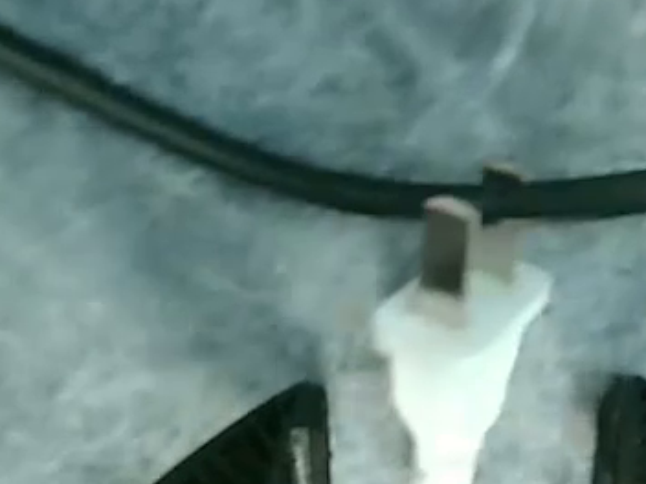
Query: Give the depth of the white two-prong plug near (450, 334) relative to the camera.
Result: That's 106 millimeters.
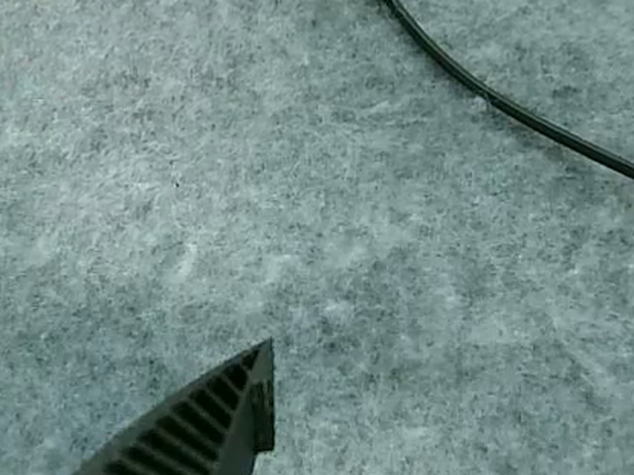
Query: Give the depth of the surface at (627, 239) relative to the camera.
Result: That's 172 millimeters.
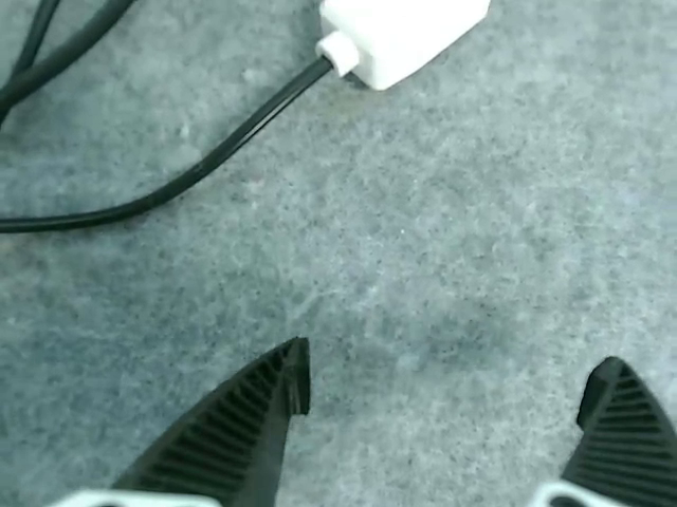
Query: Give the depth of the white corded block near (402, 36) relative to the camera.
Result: That's 133 millimeters.
